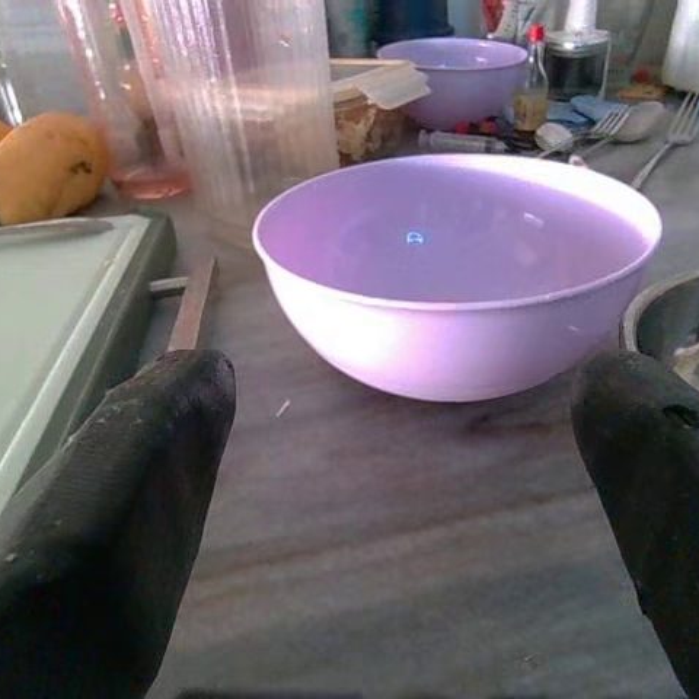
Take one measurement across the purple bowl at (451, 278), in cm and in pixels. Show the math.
Actual size ≈ 10.9 cm
Opposite edges: (268, 278), (640, 278)
Apparent size = 640 - 268 = 372 px
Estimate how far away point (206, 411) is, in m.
0.086
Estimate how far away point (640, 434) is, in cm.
7.7
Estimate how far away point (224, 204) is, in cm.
33.8
